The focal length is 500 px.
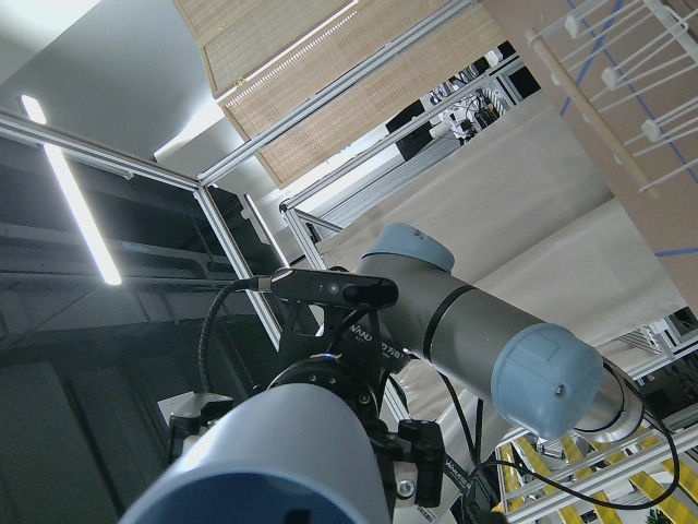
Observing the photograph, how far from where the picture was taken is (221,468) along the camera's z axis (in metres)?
0.157

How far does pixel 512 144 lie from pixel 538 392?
1546 mm

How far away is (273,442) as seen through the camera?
169 millimetres

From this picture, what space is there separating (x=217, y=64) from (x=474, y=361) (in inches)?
72.37

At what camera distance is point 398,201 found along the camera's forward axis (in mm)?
1806

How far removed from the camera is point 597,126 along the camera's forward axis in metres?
0.569

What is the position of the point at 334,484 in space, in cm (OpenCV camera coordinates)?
(-0.5, 7.2, 16.2)

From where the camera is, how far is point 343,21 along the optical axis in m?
1.742

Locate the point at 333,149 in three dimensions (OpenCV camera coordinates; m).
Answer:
(-0.058, -0.403, 1.823)

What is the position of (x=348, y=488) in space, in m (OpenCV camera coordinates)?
(0.000, 0.075, 0.165)

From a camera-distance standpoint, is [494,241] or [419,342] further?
[494,241]

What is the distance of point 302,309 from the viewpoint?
381 millimetres

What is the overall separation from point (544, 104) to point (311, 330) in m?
1.610

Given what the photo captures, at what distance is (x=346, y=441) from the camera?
19.4 cm

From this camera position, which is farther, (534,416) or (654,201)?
(654,201)

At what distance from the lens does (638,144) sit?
0.933 meters

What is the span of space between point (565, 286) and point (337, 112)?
38.58 inches

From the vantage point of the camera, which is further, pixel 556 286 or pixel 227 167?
pixel 556 286

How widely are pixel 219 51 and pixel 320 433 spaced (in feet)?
6.496

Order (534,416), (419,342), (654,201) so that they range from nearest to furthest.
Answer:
(534,416) < (419,342) < (654,201)

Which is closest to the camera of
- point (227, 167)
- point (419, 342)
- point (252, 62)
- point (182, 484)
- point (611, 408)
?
point (182, 484)

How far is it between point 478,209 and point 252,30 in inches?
41.78

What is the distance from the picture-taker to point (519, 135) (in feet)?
5.673
